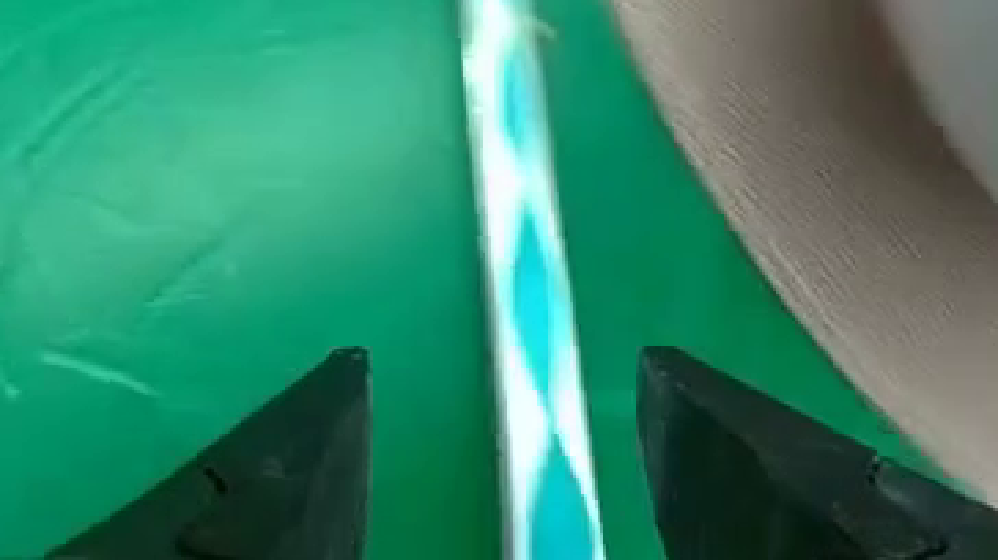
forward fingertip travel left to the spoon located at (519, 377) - 2.3 cm.
